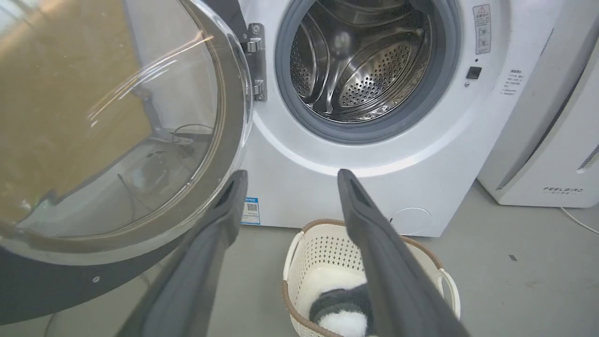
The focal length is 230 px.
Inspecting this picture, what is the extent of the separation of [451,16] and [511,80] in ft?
0.549

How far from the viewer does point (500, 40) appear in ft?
1.239

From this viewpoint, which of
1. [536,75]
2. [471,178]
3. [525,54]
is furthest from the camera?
[536,75]

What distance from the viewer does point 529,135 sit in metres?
0.678

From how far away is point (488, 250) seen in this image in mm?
653

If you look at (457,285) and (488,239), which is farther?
(488,239)

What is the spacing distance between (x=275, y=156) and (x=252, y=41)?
0.243 m

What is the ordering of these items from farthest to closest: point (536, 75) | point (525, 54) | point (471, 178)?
point (536, 75)
point (471, 178)
point (525, 54)

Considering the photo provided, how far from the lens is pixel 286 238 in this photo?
678mm

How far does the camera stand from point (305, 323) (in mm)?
362

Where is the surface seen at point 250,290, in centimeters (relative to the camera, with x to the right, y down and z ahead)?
(-11.2, 31.6, 55.5)

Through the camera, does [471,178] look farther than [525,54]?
Yes

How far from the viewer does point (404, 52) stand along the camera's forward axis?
0.668m

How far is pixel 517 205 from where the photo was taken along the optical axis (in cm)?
79.7

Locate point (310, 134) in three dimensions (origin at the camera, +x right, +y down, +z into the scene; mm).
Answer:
(33, -63, 522)

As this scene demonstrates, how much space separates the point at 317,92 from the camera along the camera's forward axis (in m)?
0.840

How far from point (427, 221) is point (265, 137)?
0.495 meters

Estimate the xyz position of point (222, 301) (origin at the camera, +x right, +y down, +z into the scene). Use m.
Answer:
(-0.176, 0.330, 0.535)

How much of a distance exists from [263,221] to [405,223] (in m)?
0.401

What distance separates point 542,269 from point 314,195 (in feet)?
2.240

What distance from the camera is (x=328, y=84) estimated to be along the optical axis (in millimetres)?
819

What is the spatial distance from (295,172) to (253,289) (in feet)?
0.995

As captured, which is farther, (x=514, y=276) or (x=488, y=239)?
(x=488, y=239)
